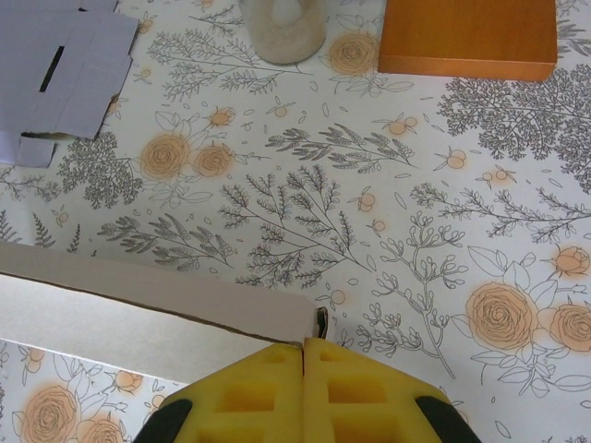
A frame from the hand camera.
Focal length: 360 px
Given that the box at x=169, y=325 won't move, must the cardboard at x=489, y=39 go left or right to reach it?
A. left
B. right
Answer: A.
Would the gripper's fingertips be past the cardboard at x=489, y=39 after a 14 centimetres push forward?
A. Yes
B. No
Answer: B.
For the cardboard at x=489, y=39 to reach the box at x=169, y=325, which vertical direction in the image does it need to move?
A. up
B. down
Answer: B.
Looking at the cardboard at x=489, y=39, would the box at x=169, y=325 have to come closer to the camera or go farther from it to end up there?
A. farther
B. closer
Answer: A.
